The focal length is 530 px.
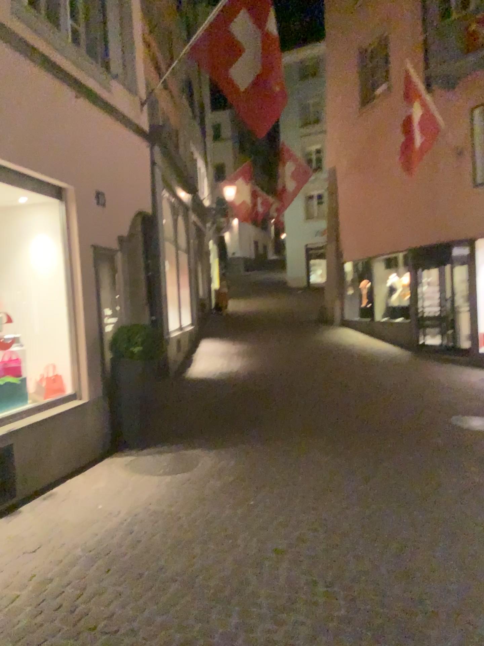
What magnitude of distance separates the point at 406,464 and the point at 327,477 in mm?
874

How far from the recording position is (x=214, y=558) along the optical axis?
10.6 ft

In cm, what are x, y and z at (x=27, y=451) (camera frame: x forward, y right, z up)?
(432, -173, -110)

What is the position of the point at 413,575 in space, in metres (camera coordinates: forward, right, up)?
(3.15, 1.02, -1.53)

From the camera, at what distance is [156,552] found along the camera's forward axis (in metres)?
3.27

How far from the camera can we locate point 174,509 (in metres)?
3.87

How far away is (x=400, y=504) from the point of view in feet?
13.6

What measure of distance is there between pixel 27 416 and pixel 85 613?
215cm

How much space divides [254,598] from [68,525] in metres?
1.45

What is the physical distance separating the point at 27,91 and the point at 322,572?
426 cm

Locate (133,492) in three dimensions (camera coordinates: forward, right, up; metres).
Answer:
(4.17, -0.84, -1.37)

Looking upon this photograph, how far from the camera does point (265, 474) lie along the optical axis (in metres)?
4.60

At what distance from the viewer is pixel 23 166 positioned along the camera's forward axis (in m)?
4.40

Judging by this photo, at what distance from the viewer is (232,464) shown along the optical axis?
4805 millimetres

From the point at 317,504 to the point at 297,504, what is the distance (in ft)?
0.51

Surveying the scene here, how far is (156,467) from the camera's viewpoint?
4.72m

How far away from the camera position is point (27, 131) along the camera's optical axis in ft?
14.6
